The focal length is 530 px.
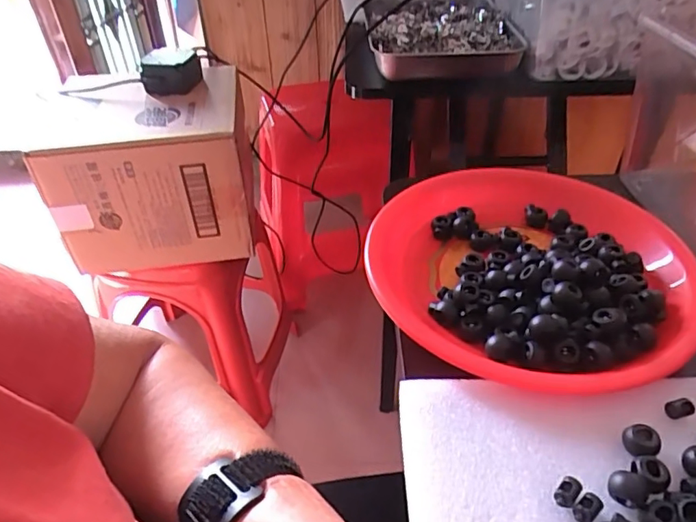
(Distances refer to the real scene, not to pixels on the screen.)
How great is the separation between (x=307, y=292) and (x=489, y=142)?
25.66 inches

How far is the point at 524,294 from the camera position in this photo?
0.353 metres

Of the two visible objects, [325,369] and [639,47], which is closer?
[639,47]

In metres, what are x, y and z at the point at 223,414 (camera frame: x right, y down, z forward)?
(-0.070, 0.086, 0.297)

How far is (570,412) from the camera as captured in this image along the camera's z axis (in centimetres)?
29.7

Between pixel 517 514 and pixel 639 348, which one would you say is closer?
pixel 517 514

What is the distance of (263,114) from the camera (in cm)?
123.2

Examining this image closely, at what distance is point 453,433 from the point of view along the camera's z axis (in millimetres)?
289

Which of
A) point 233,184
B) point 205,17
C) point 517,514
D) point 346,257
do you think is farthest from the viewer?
point 205,17

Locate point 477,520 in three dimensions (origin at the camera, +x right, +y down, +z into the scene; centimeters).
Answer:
(6.3, 12.5, 25.5)

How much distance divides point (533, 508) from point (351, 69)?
2.217 feet

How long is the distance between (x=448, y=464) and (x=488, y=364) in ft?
0.215

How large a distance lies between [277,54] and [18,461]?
1.443 metres

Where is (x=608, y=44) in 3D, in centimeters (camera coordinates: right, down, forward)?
(32.1, -26.7, 65.0)

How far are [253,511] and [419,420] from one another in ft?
0.353

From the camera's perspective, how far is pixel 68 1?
47.61 inches

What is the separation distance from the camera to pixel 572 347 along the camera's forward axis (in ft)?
1.041

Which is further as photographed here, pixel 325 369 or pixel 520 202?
pixel 325 369

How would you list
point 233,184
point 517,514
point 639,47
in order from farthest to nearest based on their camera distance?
point 233,184 > point 639,47 > point 517,514

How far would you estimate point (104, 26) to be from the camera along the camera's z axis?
130.8 cm

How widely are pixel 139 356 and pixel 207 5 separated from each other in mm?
1431

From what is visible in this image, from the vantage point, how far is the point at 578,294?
1.089 feet

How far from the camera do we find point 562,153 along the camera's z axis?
0.829 meters
